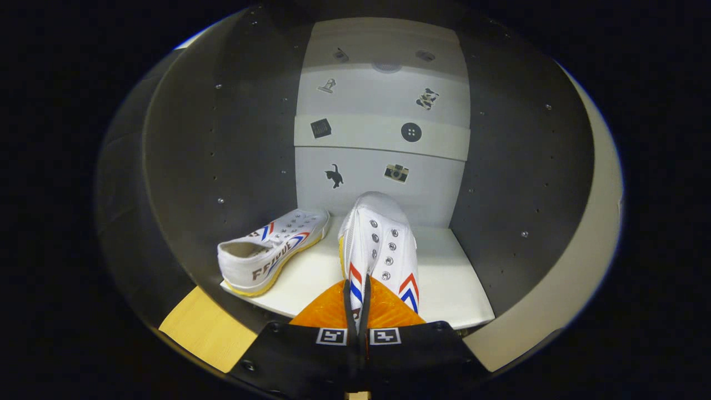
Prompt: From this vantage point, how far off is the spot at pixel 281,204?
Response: 31.9 cm

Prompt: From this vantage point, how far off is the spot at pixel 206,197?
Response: 14.8 cm

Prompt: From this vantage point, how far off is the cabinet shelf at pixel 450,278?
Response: 21.3 cm

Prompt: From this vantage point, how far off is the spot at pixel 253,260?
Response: 14.7 cm

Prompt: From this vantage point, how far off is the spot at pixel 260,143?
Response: 23.1 cm

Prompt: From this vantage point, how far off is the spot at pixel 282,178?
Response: 31.3 cm

